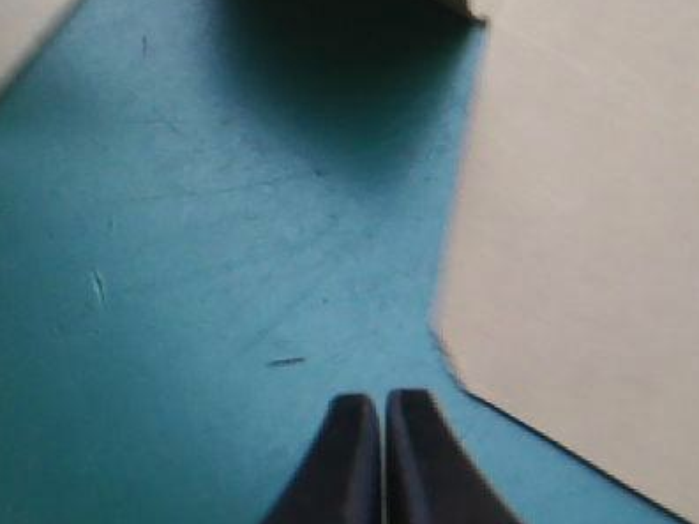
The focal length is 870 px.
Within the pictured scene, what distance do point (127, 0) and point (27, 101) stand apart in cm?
4.0

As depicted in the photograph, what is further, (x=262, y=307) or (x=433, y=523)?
(x=262, y=307)

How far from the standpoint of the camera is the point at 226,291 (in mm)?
221

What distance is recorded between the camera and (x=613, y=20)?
248 millimetres

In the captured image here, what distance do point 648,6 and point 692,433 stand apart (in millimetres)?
122

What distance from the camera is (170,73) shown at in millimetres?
238

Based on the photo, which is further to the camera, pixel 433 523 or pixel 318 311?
pixel 318 311

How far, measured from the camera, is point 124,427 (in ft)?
0.69

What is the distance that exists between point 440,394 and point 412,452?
120mm

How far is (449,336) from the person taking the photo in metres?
0.22

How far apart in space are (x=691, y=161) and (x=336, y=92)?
0.10 metres

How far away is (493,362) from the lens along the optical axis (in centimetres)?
21.8

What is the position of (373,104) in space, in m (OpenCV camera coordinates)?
(0.007, -0.043, 0.238)

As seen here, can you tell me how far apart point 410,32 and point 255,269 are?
0.268 ft

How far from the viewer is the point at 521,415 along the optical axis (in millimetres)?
214

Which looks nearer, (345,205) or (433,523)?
(433,523)

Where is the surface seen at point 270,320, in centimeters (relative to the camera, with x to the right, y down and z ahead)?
(-2.0, 1.5, 21.9)

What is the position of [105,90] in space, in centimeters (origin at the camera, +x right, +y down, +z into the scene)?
(-6.6, -4.6, 23.6)

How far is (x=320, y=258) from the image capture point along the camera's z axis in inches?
8.83

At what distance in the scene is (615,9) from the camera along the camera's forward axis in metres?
0.25
